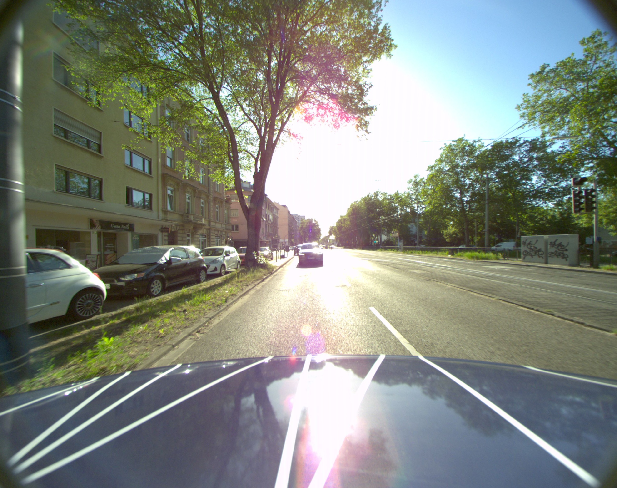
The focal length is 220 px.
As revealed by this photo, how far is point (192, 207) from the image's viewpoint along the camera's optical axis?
73.9ft

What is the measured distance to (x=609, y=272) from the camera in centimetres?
900

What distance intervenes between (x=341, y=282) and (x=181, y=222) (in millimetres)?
18003

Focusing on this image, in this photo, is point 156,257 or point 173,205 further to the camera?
point 173,205

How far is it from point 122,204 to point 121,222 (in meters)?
1.25

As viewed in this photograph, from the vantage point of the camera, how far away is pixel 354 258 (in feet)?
63.4

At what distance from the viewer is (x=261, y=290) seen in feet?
26.4

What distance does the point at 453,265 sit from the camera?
13467 millimetres

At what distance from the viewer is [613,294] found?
589 cm

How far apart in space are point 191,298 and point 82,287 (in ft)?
7.47

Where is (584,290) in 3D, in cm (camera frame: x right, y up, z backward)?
(817, -130, -645)

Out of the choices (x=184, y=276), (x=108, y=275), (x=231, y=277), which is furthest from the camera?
(x=231, y=277)

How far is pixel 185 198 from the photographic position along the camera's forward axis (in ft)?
69.2

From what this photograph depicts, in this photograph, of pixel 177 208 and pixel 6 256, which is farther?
pixel 177 208

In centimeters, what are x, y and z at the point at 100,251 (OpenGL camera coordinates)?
(-1313, -33, -1357)

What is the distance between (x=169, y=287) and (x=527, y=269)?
53.6 ft

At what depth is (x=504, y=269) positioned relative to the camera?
36.7 ft

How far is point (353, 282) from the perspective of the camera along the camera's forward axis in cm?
853

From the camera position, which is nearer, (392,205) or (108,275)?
(108,275)

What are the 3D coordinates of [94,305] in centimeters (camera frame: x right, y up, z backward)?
(-454, -124, -457)

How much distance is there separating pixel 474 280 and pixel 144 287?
10.9m

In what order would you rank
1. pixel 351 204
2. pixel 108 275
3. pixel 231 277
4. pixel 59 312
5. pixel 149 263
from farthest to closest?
pixel 351 204, pixel 231 277, pixel 149 263, pixel 108 275, pixel 59 312

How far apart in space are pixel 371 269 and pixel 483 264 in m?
7.97
